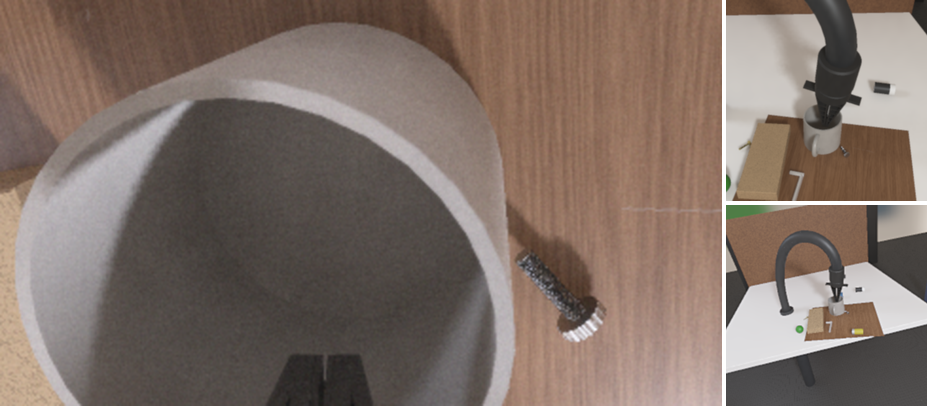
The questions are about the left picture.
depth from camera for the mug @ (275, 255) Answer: 7.7in.
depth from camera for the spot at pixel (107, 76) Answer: 7.5in.
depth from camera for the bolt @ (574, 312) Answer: 7.1in.
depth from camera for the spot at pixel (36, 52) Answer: 7.5in.
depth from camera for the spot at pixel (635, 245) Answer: 7.1in.
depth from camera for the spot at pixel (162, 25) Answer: 7.1in.
